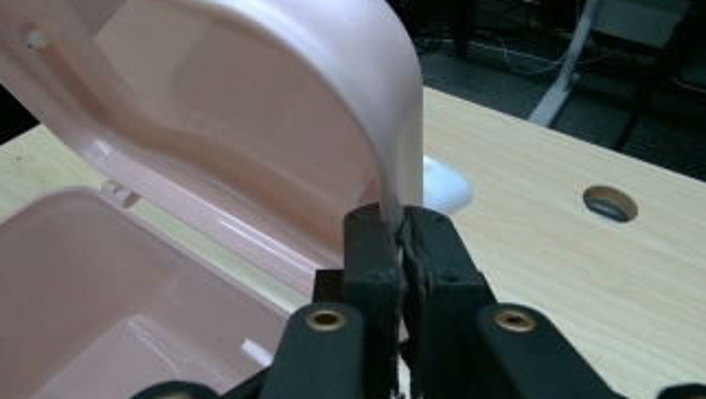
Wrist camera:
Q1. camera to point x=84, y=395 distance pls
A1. 30.3 cm.

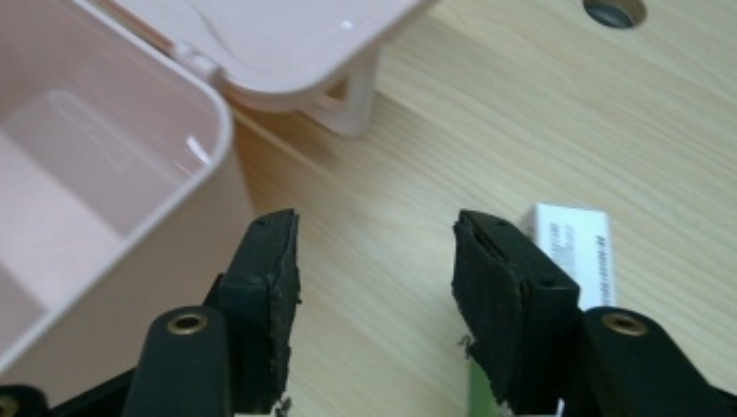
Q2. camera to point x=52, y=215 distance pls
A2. 27.1 cm.

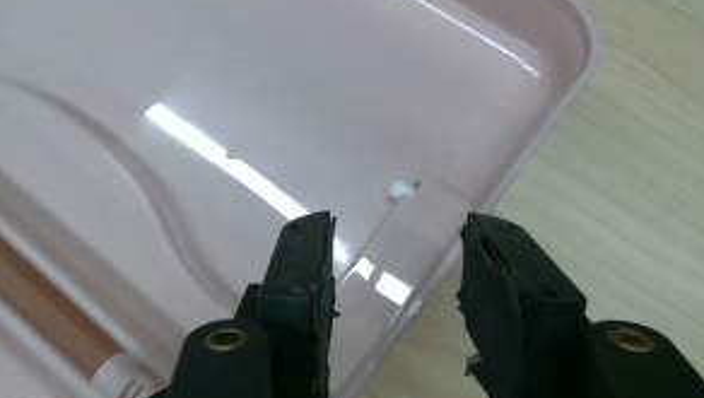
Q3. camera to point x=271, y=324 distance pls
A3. 7.3 cm.

